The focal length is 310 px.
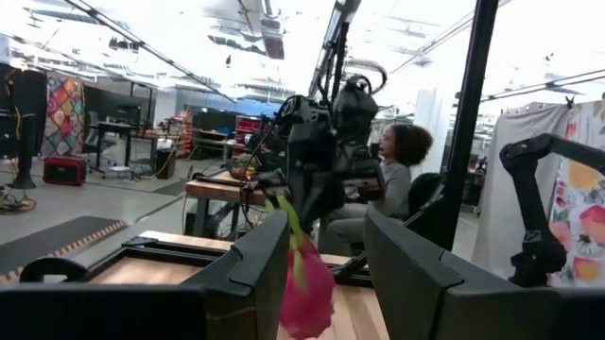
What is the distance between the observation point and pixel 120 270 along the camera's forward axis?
62.9cm

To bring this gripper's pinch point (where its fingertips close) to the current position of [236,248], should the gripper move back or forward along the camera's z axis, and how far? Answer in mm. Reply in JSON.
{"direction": "back", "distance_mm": 35}

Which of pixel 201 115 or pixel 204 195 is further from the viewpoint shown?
pixel 201 115

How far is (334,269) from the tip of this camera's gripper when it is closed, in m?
0.65

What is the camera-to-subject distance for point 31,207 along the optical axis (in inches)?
127.91

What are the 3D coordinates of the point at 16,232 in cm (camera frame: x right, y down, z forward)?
(-251.8, 52.9, 264.8)

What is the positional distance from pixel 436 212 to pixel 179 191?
481.2 cm

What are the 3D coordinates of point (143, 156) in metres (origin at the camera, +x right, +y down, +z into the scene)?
(-2.974, -0.298, 5.614)

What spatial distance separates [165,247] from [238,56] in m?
5.18

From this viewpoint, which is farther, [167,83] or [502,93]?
[167,83]

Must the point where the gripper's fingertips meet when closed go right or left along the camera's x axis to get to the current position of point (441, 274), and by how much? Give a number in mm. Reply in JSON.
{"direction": "right", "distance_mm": 18}

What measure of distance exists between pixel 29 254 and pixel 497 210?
3.99 meters

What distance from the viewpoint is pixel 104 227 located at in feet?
10.07

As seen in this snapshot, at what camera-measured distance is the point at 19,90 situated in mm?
3447

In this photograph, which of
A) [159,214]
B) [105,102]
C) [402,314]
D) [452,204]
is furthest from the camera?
[105,102]

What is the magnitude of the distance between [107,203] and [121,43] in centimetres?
307.6

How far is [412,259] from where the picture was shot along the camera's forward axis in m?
0.07

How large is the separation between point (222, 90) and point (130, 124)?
1.70 meters

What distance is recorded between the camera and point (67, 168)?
4369 millimetres

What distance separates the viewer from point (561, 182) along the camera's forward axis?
2.56m

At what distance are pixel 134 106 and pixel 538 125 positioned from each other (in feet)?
18.89

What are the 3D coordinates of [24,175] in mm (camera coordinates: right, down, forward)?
(-3341, 33, 3607)

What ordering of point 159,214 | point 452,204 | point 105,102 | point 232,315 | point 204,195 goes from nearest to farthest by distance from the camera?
point 232,315, point 452,204, point 204,195, point 159,214, point 105,102

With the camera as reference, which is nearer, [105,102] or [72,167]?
[72,167]

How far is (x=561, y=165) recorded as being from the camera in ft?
8.43

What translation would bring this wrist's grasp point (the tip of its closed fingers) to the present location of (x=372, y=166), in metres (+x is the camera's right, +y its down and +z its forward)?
(0.087, -0.027, 0.328)

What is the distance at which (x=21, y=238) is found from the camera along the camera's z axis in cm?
255.8
